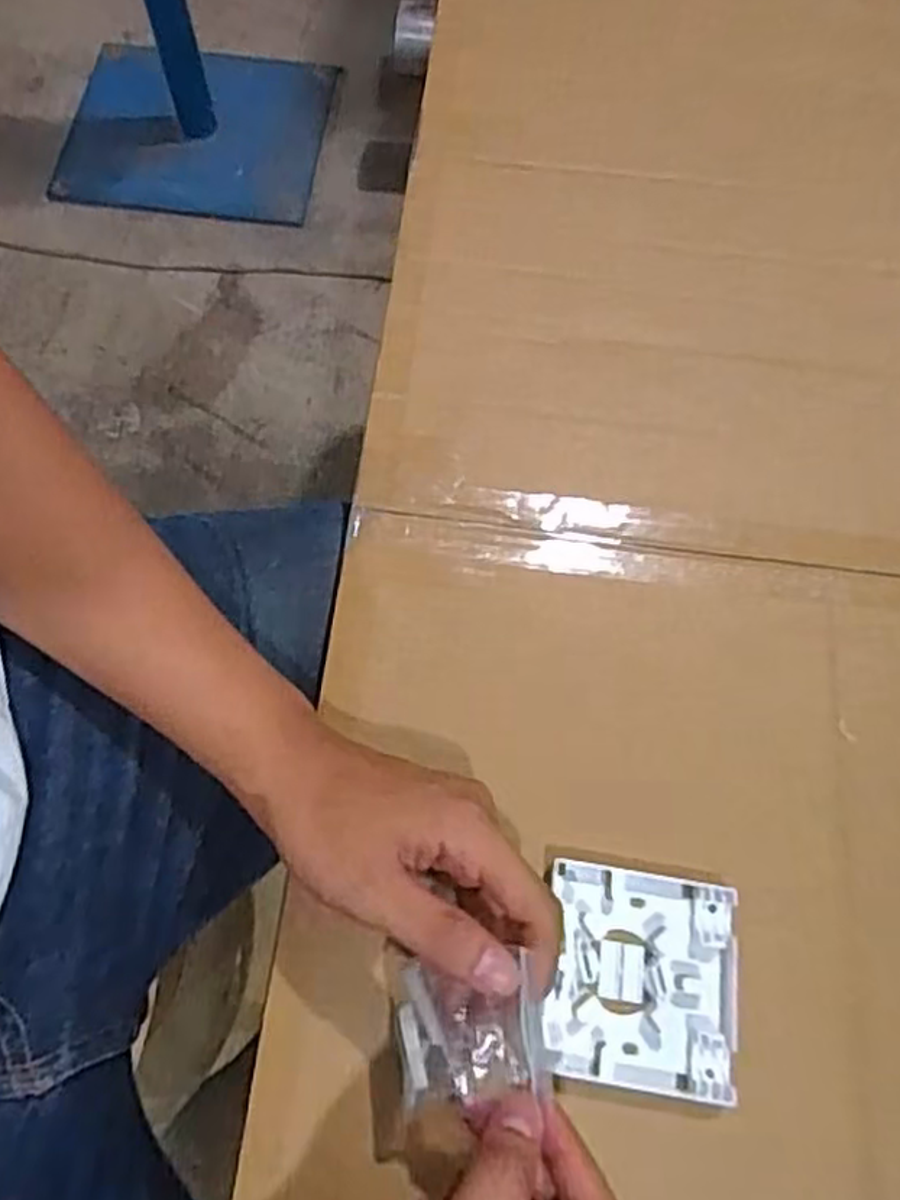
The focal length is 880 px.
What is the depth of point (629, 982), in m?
0.398
